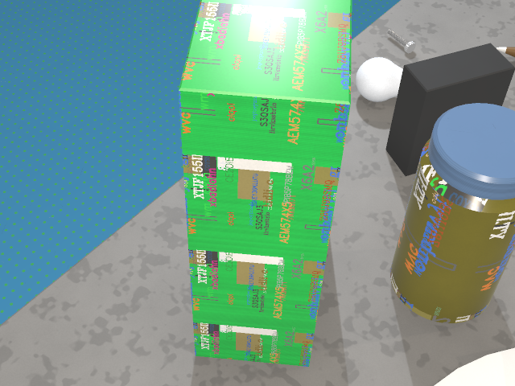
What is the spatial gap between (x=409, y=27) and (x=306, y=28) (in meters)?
0.355

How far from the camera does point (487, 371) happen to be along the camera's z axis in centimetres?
41.0

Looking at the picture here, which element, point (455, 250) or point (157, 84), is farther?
point (157, 84)

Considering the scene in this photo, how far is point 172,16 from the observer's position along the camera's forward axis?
181.0 cm

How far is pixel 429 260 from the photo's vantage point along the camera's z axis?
40.8cm

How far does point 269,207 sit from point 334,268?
0.155 m

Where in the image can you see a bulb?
[378,80]

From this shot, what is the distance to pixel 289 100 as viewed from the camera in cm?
28.2

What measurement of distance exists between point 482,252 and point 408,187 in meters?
0.133

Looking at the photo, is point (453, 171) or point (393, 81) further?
point (393, 81)

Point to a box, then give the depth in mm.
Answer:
(262, 170), 311 mm

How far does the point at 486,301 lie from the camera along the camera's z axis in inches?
17.15

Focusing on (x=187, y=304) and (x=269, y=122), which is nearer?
(x=269, y=122)

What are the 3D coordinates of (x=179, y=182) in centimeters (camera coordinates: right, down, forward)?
(-5.2, -0.7, 51.5)

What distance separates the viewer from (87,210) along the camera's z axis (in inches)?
55.23

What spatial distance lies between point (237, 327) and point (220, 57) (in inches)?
6.39

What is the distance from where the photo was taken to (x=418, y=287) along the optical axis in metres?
0.428

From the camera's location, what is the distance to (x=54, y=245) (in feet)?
4.417

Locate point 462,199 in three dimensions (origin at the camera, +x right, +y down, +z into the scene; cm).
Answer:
(9.9, 0.3, 37.0)
